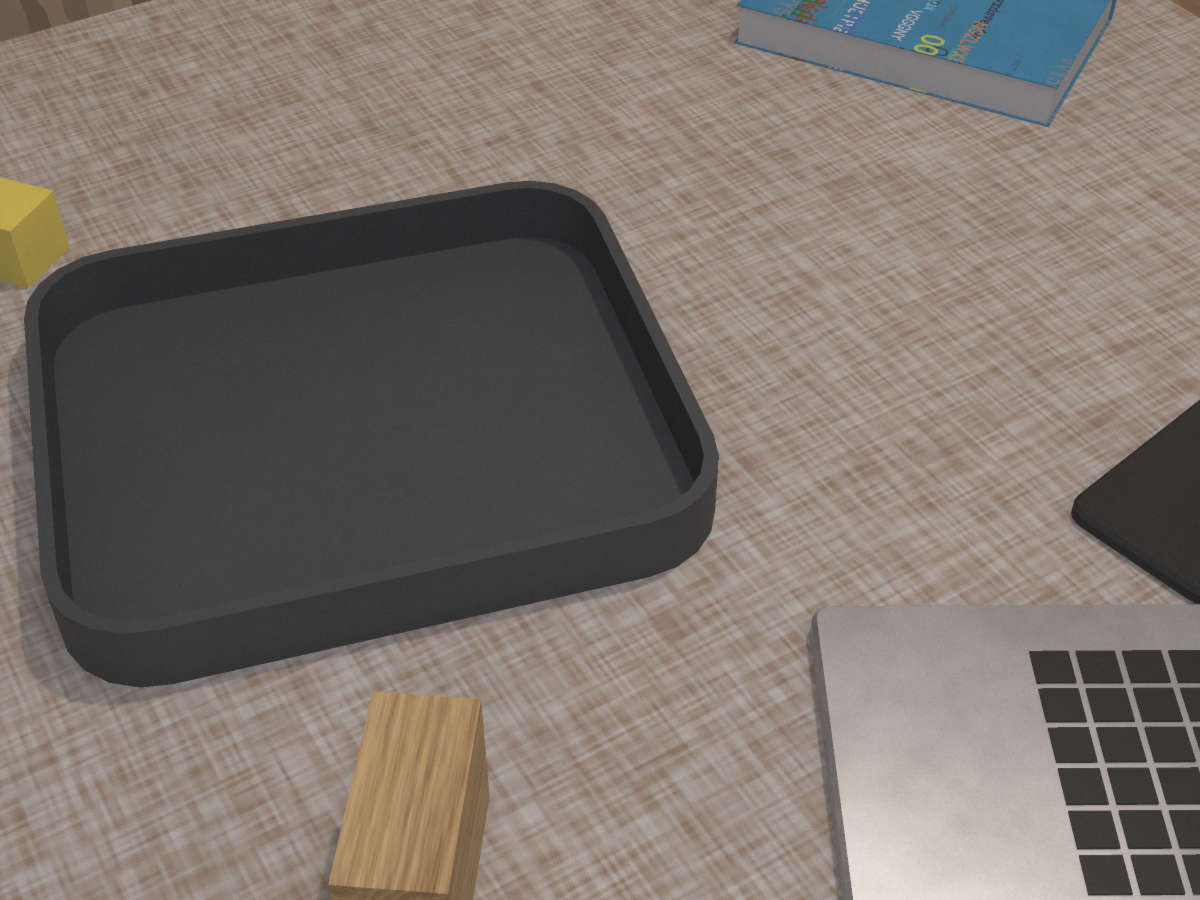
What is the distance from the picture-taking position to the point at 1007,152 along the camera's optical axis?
943 mm

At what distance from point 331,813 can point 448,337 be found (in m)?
0.28

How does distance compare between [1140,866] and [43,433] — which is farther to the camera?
[43,433]

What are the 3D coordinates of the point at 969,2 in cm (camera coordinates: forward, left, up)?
(101.1, -22.9, 27.7)

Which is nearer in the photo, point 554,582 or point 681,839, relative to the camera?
point 681,839

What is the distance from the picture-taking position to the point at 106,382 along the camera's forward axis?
79.9 centimetres

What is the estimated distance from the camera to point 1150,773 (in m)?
0.62

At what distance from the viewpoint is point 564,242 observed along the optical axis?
2.878 ft

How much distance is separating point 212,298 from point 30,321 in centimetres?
9.7

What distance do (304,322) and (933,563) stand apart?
13.32 inches

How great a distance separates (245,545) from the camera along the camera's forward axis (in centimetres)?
72.3

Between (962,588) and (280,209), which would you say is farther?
(280,209)

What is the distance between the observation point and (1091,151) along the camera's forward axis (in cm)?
94.4

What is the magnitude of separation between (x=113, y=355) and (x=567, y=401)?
0.753 ft

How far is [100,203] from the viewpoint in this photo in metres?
0.91

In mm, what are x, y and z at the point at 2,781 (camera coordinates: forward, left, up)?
(639, 234, -130)

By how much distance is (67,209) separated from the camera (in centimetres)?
90.5
